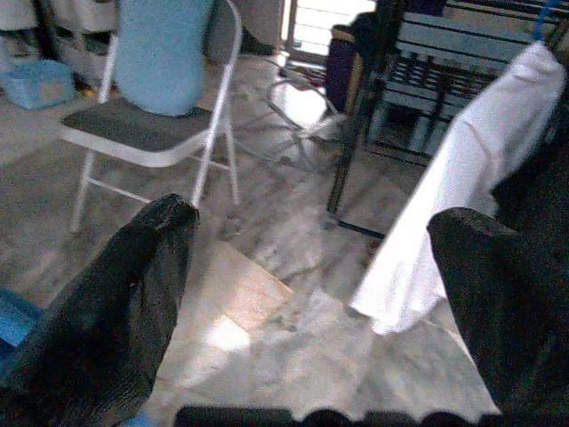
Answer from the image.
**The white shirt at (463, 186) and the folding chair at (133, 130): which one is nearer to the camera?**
white shirt

